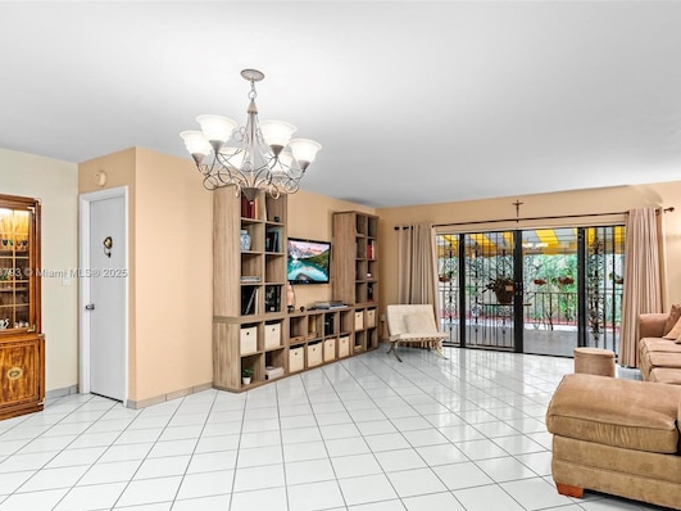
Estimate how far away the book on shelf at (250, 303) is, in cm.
476.2
